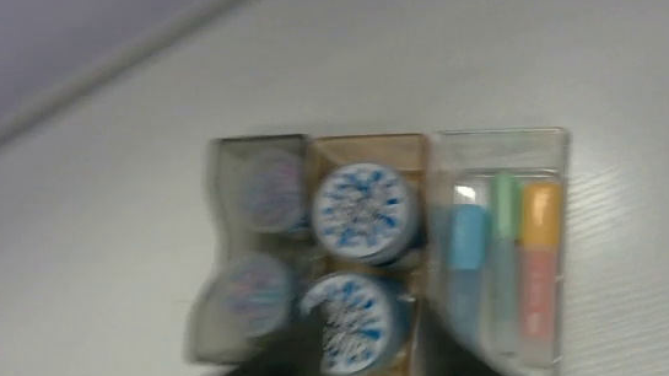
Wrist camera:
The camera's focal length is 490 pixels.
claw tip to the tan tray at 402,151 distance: 0.167 m
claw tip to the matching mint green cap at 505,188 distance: 0.215 m
